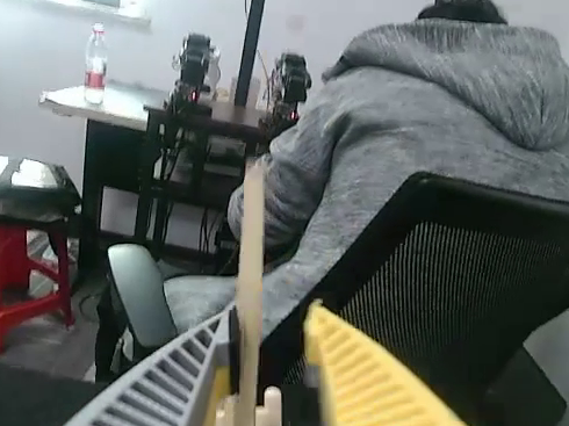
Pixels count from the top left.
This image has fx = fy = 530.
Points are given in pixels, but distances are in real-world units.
Measured point to point, pixel <38, 302> and pixel <53, 183> are 1.2 ft apart.
From the lens, pixel <76, 343> is about 5.0 ft away.
Pixel <38, 302> appears at a camera distance of 5.0 ft.
The distance between the lens and pixel <79, 250> is 6.2 ft.
